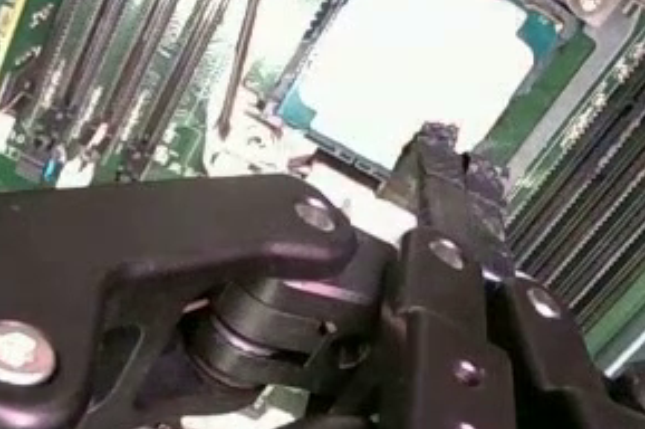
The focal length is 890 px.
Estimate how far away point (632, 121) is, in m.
0.207
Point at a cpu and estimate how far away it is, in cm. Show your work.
Position in the image: (409, 56)
Endpoints: (335, 18), (497, 117)
Size in the image = √((497 - 335)² + (117 - 18)²) = 190 px
True size ≈ 4.3 cm
Distance from the camera = focal length · true size / size in the image = 890 · 4.3 / 190 = 20.1 cm
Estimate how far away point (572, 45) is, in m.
0.202
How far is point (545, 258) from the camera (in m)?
0.232
